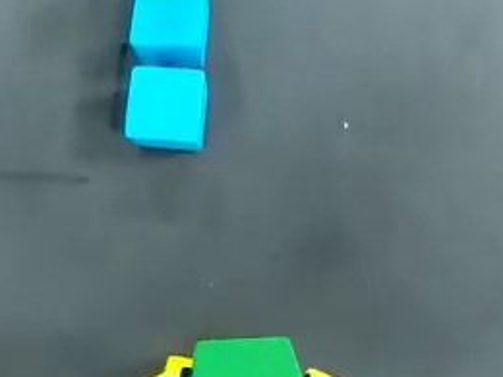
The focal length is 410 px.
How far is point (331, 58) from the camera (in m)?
0.187
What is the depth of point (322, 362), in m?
0.195
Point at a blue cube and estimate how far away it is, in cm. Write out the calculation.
Pixel: (165, 109)
Endpoints: (125, 106), (205, 110)
Span in pixels = √((205 − 125)² + (110 − 106)²) = 80 px
Physical span ≈ 3.2 cm
Distance from the camera = focal length × physical span ÷ span in pixels = 410 × 3.2 ÷ 80 = 16.4 cm
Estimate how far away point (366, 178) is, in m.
0.191
